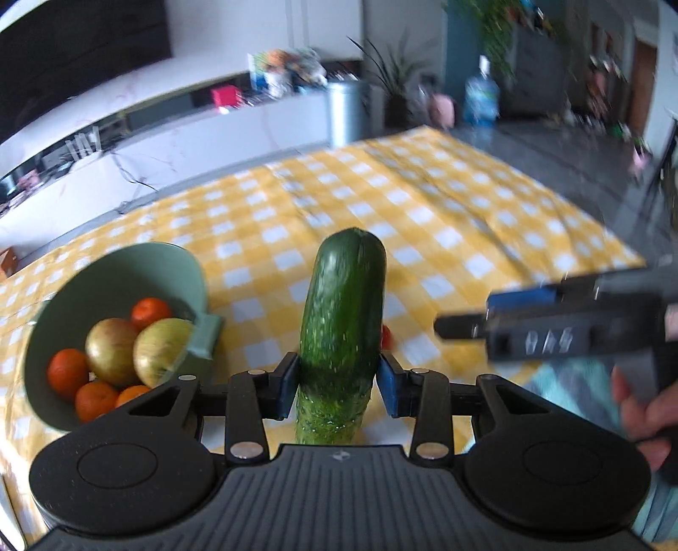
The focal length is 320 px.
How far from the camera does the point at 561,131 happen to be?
8.023ft

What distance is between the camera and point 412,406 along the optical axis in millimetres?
100

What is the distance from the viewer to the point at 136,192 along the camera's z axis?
1.41 m

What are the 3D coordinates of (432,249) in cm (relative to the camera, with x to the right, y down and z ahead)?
(11.2, -4.2, 37.0)

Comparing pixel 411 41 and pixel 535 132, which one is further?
pixel 535 132

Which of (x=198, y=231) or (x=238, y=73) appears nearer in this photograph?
(x=198, y=231)

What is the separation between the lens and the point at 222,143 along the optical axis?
1.51m

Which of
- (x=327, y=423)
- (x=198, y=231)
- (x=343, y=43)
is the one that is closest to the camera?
(x=327, y=423)

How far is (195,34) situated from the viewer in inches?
47.69

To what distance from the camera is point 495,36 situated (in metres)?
1.80

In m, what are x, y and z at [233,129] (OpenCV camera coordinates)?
(-0.576, -0.832, 1.496)

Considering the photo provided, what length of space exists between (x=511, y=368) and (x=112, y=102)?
2.05 meters

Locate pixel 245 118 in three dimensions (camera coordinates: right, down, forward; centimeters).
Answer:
(-51.3, -88.9, 149.4)

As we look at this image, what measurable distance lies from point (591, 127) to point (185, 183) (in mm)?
4822

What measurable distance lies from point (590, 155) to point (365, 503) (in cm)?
315.7

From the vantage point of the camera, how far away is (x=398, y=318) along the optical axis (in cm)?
29.7

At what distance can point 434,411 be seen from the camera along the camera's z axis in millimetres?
76

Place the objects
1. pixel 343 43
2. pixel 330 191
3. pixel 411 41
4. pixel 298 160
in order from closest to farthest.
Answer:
pixel 330 191 < pixel 298 160 < pixel 343 43 < pixel 411 41

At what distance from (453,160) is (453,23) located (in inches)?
91.17

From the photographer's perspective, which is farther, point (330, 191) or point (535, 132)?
point (535, 132)

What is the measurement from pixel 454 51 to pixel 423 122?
32.96 inches

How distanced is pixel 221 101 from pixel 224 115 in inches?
6.83

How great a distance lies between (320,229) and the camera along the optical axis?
405 mm
